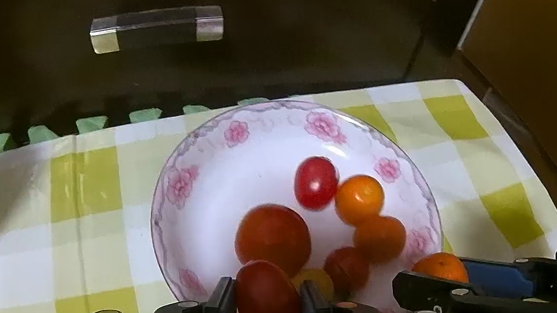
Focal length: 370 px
[request] Suppose a camera move to centre the drawer handle is too large. Which side of centre will the drawer handle end up on, left or right?
[reply] right
[request] In the camera image, which one lacks the other on its left side: the large red tomato at pixel (271, 234) or the drawer handle?
[reply] the drawer handle
[request] If objects in the photo were listed from top to bottom, which of the drawer handle or the small red tomato at pixel (317, 176) would come earlier?
[reply] the drawer handle
[request] Using screen coordinates where y increases downward, is the dy needed to move a cursor from the small red tomato at pixel (317, 176) to the drawer handle negative or positive?
[reply] negative
